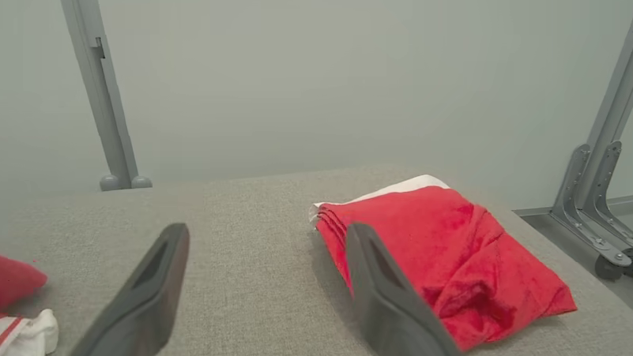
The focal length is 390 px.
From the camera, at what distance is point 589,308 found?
12.45 inches

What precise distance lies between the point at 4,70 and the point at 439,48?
78.0 centimetres

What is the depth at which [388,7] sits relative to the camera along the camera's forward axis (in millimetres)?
709

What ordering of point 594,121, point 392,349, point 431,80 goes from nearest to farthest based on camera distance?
1. point 392,349
2. point 431,80
3. point 594,121

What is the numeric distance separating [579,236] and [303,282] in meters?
0.897

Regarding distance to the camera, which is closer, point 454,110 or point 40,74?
point 40,74

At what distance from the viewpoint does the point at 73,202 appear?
0.415 metres

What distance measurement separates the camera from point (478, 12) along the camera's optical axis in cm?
74.9

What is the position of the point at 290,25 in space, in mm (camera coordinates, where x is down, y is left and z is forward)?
(-261, 47, 683)

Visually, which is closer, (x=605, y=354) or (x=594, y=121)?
(x=605, y=354)

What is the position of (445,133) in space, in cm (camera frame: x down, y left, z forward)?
(-9.0, -26.1, 85.5)

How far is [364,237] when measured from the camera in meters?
0.099

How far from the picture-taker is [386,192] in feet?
1.173

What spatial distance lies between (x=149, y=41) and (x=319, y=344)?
58.9 centimetres

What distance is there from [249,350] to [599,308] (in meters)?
0.269

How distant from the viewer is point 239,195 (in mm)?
438

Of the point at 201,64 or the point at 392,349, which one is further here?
the point at 201,64

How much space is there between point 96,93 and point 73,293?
509 millimetres

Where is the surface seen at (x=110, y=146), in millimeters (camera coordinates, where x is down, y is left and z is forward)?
(-63, 404, 720)

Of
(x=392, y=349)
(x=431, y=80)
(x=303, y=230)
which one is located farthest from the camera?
(x=431, y=80)

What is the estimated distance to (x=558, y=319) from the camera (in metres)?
0.299

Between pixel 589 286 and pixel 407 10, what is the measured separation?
0.536m

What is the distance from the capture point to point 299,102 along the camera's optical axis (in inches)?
29.58
